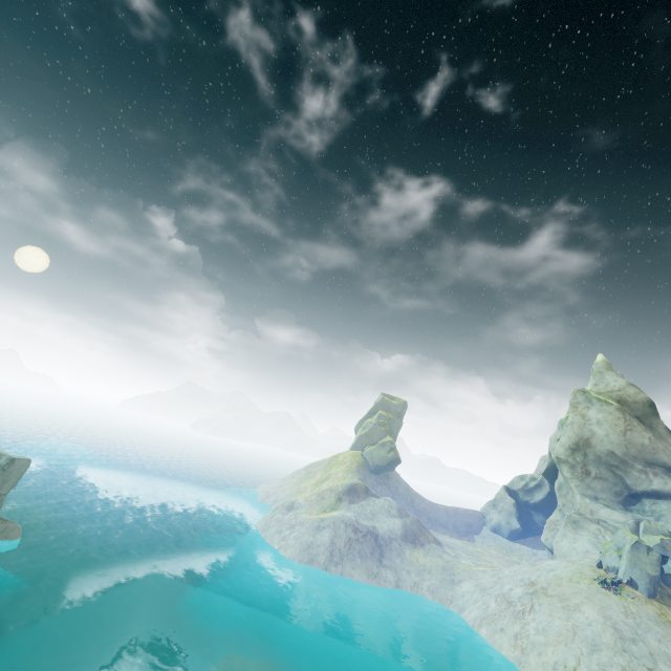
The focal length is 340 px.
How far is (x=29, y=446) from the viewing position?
78625 mm

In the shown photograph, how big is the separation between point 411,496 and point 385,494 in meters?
6.45

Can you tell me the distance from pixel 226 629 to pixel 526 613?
25508 millimetres

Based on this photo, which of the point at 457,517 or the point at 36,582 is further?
the point at 457,517

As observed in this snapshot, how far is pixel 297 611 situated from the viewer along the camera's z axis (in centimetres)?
3005

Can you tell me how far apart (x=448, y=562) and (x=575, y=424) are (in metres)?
24.5

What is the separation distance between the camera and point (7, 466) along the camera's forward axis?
29219mm

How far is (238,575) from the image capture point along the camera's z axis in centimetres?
3447

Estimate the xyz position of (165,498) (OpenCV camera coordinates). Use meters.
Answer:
(-33.48, 32.04, 65.94)

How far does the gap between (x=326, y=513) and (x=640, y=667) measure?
98.5 feet

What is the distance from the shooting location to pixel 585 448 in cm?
4275

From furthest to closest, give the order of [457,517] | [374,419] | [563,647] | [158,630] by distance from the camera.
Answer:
[374,419] → [457,517] → [158,630] → [563,647]

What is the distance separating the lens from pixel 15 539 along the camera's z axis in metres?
27.0

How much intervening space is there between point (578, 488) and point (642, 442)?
30.4 feet

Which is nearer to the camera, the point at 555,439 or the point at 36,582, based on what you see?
the point at 36,582

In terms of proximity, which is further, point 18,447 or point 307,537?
point 18,447

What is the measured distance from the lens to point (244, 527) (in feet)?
181

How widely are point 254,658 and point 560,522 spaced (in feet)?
125

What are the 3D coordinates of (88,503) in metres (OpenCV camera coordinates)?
(-45.21, 30.81, 61.44)

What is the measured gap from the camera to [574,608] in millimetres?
27156

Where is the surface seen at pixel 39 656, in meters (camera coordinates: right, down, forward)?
(-23.04, 24.99, 26.09)

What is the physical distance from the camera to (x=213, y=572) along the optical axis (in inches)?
1481

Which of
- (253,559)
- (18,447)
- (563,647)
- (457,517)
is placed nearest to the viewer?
(563,647)
